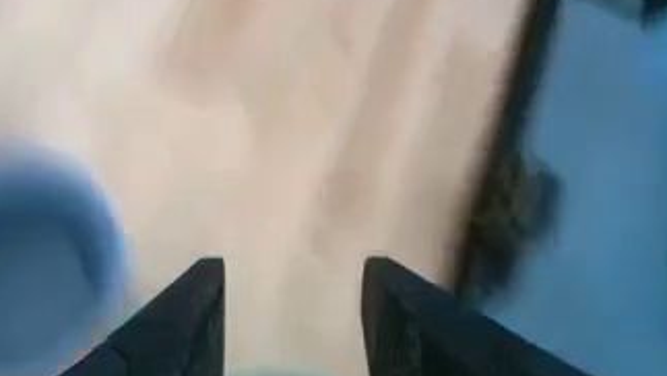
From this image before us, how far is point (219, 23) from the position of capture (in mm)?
455

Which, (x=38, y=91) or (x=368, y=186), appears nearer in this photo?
(x=38, y=91)

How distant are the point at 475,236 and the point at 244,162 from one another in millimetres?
161

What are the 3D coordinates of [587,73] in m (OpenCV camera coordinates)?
(0.564, -0.260, 1.603)

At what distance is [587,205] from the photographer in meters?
1.519

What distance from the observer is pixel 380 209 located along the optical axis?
463 millimetres

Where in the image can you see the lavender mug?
(1, 267)

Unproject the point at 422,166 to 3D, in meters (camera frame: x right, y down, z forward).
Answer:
(0.060, -0.016, 0.485)

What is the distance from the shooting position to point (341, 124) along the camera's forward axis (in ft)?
1.539

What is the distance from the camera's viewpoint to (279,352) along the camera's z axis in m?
0.411

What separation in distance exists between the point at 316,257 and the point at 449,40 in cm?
20.4

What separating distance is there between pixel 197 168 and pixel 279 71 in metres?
0.094

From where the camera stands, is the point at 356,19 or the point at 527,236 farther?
the point at 356,19

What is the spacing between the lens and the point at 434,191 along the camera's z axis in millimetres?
483

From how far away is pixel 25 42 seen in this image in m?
0.400

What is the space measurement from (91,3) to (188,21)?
0.066m

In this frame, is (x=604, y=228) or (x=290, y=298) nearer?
(x=290, y=298)

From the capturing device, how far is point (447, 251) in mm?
475
